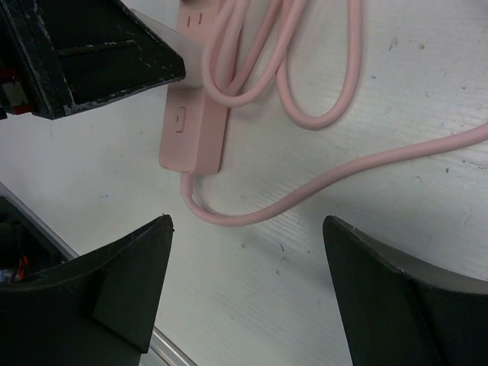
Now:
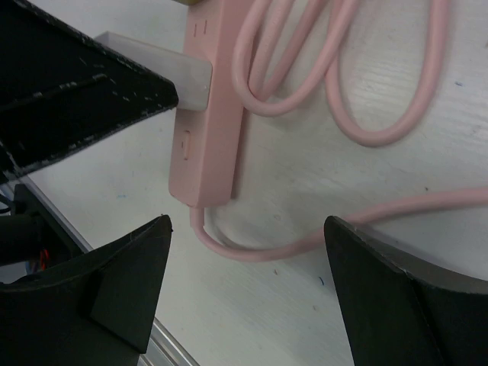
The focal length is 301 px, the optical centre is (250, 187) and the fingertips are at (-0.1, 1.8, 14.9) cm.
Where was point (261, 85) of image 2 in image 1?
[226, 83]
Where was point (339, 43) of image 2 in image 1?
[286, 47]
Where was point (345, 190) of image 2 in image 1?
[296, 167]
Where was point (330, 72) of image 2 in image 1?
[280, 71]
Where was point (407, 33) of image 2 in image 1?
[335, 41]
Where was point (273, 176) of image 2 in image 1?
[239, 162]
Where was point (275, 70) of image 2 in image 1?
[238, 74]
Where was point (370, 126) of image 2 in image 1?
[313, 113]
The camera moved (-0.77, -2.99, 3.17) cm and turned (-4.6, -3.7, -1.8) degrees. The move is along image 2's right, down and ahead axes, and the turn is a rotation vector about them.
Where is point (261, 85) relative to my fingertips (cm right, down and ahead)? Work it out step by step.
In image 1: (226, 83)
Lens distortion: small
Without the rotation = (226, 83) rotated by (4.6, 3.7, 1.8) degrees = (249, 55)
Disparity in y = 55 - 85 = -30 px
Pixels from centre = 55 - 187 = -132 px
Depth = (focal length * move down - pixels from centre * move ahead) / disparity = (301 * (-2.99) - (-132) * 3.17) / (-30) = (-899.99 - (-418.44)) / (-30) = -481.55 / (-30) = 16.1 cm
Right of the camera = (x - centre x) * depth / focal length = (261 - 250) * 16.1 / 301 = 0.6 cm
Down from the camera = (y - centre y) * depth / focal length = (85 - 187) * 16.1 / 301 = -5.5 cm
From the fingertips = (right, down, depth) - fingertips = (0.6, -5.5, 16.1) - (-0.1, 1.8, 14.9) = (0.7, -7.3, 1.2) cm
Between the fingers? no
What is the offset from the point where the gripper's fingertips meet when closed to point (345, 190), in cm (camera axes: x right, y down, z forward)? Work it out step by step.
In image 1: (296, 167)
Lens distortion: small
Without the rotation = (296, 167) rotated by (4.6, 3.7, 1.8) degrees = (318, 144)
Disparity in y = 144 - 190 = -46 px
Pixels from centre = 144 - 187 = -43 px
Depth = (focal length * move down - pixels from centre * move ahead) / disparity = (301 * (-2.99) - (-43) * 3.17) / (-46) = (-899.99 - (-136.31)) / (-46) = -763.68 / (-46) = 16.6 cm
Right of the camera = (x - centre x) * depth / focal length = (345 - 250) * 16.6 / 301 = 5.2 cm
Down from the camera = (y - centre y) * depth / focal length = (190 - 187) * 16.6 / 301 = 0.2 cm
From the fingertips = (right, down, depth) - fingertips = (5.2, 0.2, 16.6) - (-0.1, 1.8, 14.9) = (5.3, -1.6, 1.7) cm
Between the fingers? no
